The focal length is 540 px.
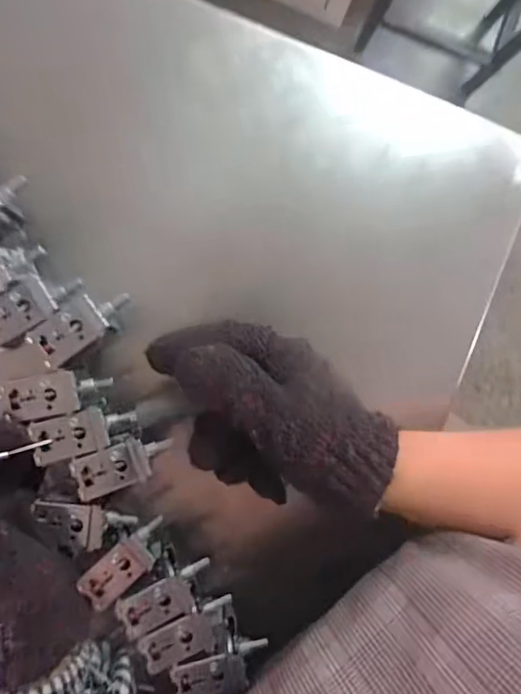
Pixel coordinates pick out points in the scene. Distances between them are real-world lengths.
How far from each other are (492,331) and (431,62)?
2.195 ft

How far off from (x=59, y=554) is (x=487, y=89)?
1.409m

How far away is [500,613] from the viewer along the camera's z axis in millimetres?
228

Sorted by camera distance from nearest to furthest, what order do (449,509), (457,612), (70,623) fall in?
(457,612) → (70,623) → (449,509)

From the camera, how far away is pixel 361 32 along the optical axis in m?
1.194

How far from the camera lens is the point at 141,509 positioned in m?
0.371

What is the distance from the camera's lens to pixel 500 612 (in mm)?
228

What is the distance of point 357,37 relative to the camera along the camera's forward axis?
3.958 ft

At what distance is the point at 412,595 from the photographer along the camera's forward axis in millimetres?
263

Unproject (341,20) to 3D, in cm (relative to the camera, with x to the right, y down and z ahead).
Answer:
(17.7, -71.2, 118.3)

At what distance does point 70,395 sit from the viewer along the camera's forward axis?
0.281 metres

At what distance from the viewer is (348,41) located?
1.224m

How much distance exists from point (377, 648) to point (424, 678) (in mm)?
29

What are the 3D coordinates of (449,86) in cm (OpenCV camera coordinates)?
(46.0, -63.4, 132.1)

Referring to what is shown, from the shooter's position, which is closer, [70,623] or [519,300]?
[70,623]

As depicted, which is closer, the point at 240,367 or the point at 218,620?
the point at 240,367

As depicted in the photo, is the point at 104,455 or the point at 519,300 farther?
the point at 519,300

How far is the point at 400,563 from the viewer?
29.1 centimetres

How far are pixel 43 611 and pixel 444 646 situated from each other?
0.183 meters

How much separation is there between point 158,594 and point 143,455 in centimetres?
7.7

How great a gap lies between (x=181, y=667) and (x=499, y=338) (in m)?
1.269

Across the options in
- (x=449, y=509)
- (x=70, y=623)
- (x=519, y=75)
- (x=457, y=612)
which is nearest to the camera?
(x=457, y=612)

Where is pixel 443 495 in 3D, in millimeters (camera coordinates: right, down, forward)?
(103, 84, 306)
